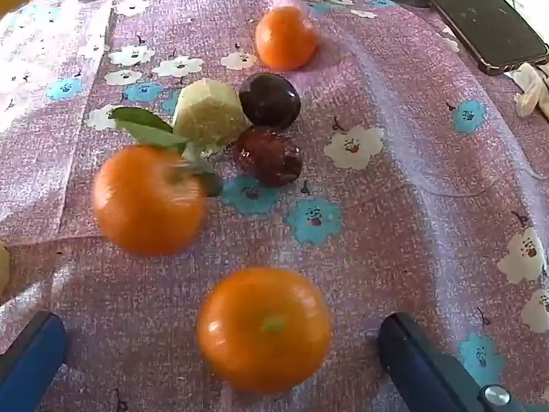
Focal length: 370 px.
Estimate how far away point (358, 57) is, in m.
0.181
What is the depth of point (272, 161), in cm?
13.6
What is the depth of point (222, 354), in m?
0.088
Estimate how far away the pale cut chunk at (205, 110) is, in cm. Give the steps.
Real size ≈ 2.9 cm
Edges: (194, 83), (220, 148)
Size in the image = √((220 - 194)² + (148 - 83)²) = 70 px
Depth = focal length × real size / size in the image = 370 × 2.9 / 70 = 15.3 cm
